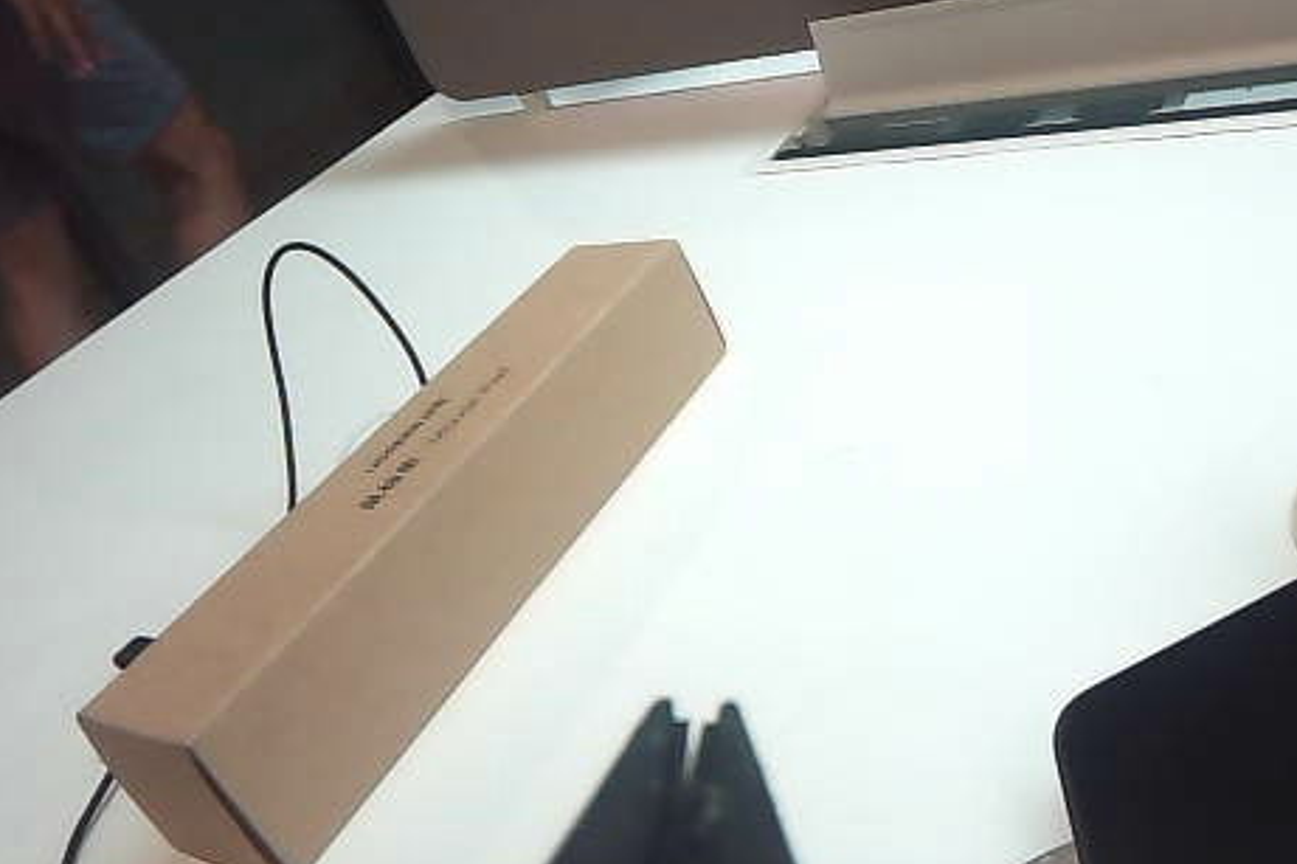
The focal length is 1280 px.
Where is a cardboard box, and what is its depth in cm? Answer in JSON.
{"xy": [248, 733], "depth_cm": 40.5}
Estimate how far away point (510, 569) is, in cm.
49.9
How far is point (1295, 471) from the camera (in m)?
0.429
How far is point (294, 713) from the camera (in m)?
0.419
